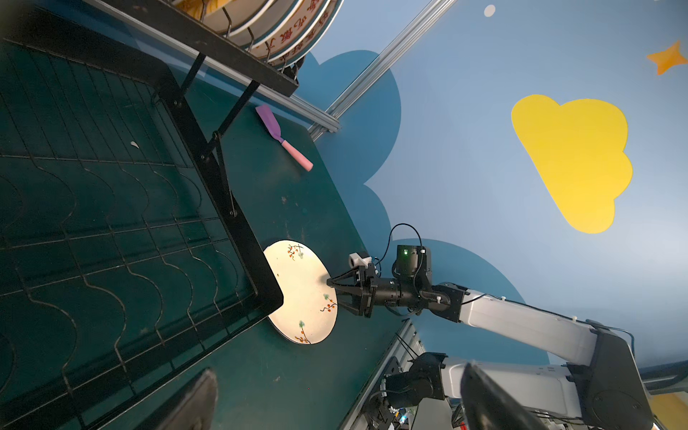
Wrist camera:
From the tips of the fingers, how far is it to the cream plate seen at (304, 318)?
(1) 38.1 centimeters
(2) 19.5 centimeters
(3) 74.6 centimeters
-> 1
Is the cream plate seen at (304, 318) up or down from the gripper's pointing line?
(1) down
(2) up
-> 1
